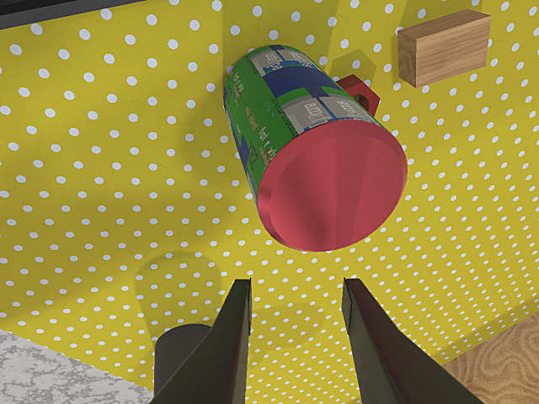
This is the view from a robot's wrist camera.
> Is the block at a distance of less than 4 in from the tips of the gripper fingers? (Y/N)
N
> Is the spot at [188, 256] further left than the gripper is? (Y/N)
Y
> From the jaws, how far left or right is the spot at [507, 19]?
About 6 in to the right.
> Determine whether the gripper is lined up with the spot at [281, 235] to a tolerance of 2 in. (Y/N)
Y
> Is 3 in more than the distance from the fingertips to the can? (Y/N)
Y
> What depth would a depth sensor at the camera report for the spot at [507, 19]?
The camera is 10 in from the spot at [507, 19].
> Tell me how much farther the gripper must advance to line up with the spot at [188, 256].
Approximately 5 in.
